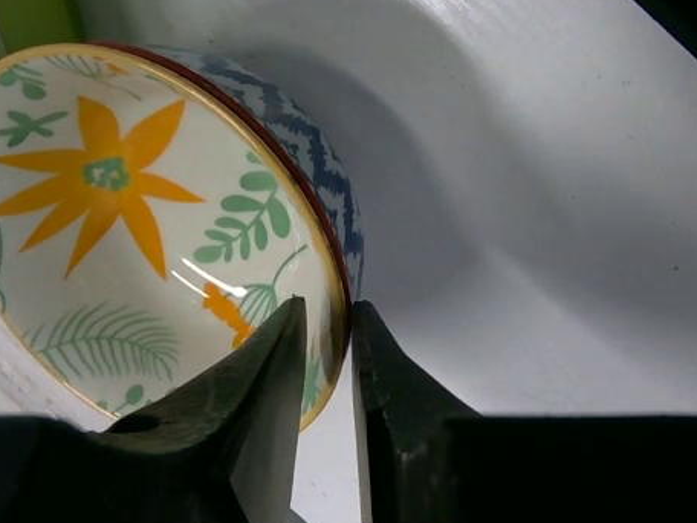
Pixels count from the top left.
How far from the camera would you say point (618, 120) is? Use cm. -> 14.6 centimeters
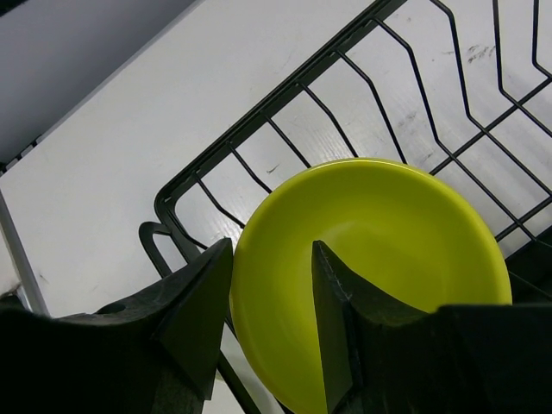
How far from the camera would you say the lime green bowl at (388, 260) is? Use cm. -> 15.9 centimeters
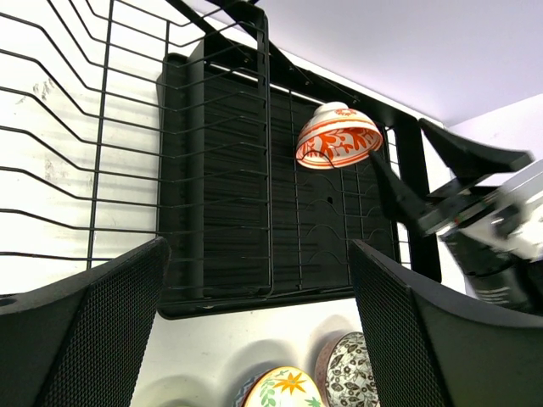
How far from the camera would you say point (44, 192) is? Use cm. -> 32.6 centimeters
